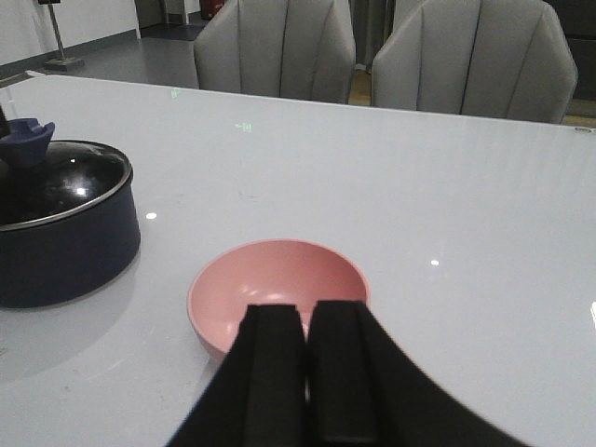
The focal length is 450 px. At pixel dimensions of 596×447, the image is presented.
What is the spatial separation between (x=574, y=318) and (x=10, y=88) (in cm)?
112.1

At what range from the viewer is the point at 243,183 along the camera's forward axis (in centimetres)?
61.6

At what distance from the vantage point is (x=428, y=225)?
0.525 metres

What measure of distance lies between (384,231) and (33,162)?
355 mm

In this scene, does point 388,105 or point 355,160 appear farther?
point 388,105

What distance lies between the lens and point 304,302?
1.327 feet

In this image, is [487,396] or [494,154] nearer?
[487,396]

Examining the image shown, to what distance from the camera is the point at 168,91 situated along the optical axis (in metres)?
0.972

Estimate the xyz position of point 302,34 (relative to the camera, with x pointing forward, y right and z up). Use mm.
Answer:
(1235, 1, 482)

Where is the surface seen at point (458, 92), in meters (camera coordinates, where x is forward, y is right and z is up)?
(1.162, 0.397, 0.306)

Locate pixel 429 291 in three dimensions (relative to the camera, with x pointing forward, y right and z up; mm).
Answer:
(428, 120, -73)

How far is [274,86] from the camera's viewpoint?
1.306m

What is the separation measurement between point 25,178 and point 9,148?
3.5cm

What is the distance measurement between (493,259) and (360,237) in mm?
137

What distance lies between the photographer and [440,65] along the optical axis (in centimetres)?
114.3

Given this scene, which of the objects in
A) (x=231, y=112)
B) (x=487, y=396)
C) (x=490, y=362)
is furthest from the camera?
(x=231, y=112)

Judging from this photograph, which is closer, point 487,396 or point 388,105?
point 487,396

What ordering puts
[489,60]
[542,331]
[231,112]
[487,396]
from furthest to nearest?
[489,60] > [231,112] > [542,331] > [487,396]

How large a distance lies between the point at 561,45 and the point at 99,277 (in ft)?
3.429

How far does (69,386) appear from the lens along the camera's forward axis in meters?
0.343

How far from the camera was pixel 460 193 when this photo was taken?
23.25 inches

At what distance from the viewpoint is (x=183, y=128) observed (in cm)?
79.6

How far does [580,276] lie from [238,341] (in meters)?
0.456
